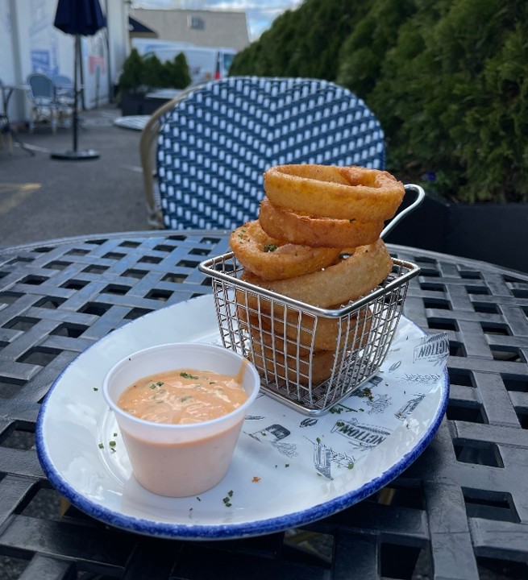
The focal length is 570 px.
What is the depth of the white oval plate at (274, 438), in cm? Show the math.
Edges: (43, 399), (430, 440)
Real size: about 24.0 cm
Size in the image = sqrt((430 - 43)^2 + (440 - 399)^2) = 389 px
Depth = focal length * real size / size in the image = 570 * 24.0 / 389 = 35.2 cm
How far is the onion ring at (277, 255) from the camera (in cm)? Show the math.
Edges: (232, 232), (328, 266)
Real size: about 7.4 cm
Size in the image = sqrt((328 - 232)^2 + (266 - 232)^2) = 102 px
Depth = focal length * real size / size in the image = 570 * 7.4 / 102 = 41.4 cm
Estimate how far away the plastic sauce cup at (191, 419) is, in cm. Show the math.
Edges: (103, 390), (259, 390)
Real size: about 8.7 cm
Size in the image = 259 - 103 = 156 px
Depth = focal length * real size / size in the image = 570 * 8.7 / 156 = 31.8 cm
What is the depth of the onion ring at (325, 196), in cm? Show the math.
Edges: (264, 188), (404, 196)
Real size: about 9.8 cm
Size in the image = sqrt((404 - 264)^2 + (196 - 188)^2) = 140 px
Depth = focal length * real size / size in the image = 570 * 9.8 / 140 = 39.9 cm
